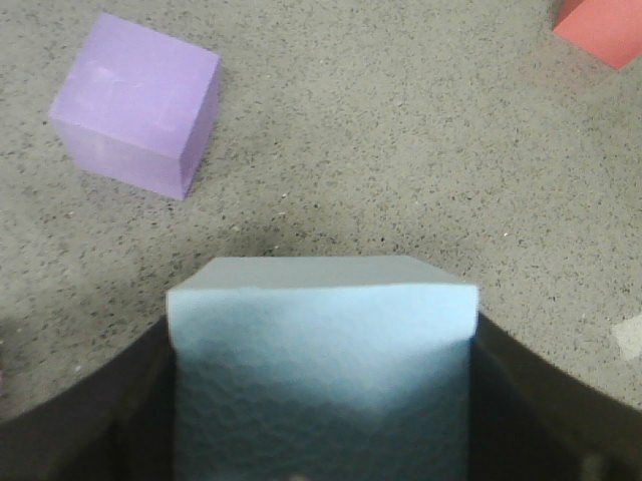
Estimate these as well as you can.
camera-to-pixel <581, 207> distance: 344 mm
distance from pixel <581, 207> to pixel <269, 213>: 218 mm
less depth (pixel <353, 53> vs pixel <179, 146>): pixel <179, 146>
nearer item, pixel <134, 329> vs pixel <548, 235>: pixel <134, 329>
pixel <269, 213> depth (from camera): 289 mm
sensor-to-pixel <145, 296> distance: 259 mm
